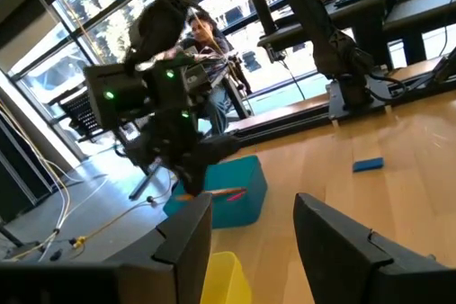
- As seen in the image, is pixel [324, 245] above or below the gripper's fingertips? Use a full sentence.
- In the image, pixel [324, 245] is below the gripper's fingertips.
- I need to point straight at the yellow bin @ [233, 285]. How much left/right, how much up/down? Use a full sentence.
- The in-plane displacement between the gripper axis and the yellow bin @ [233, 285] amounts to 0.6 centimetres to the left and 20.9 centimetres down.
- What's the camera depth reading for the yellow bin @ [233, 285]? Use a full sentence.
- The yellow bin @ [233, 285] is at a depth of 35.0 centimetres.
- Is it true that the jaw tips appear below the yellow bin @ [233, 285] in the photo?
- No.
